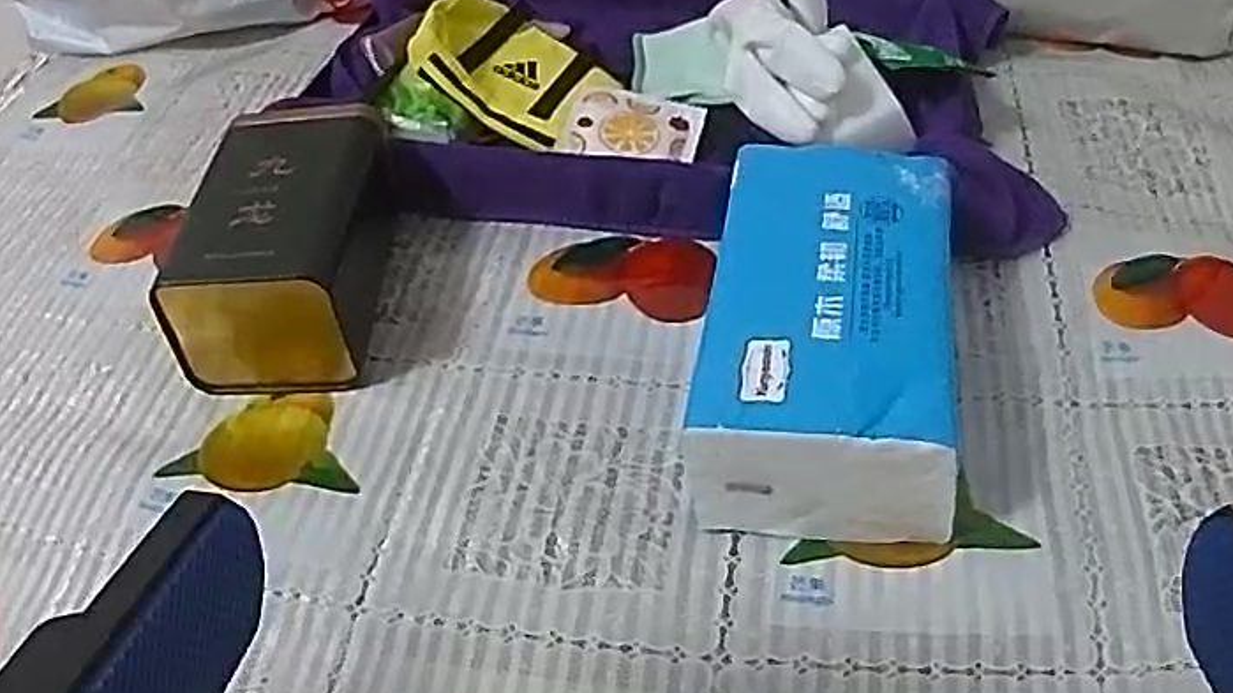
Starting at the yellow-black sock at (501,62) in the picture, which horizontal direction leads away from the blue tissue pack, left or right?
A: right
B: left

B

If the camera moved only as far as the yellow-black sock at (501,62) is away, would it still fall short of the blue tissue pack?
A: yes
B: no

B

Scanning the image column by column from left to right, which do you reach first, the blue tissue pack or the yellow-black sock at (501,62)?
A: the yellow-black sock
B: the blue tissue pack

A

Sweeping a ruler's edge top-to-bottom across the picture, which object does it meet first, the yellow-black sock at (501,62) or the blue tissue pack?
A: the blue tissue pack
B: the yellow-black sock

B

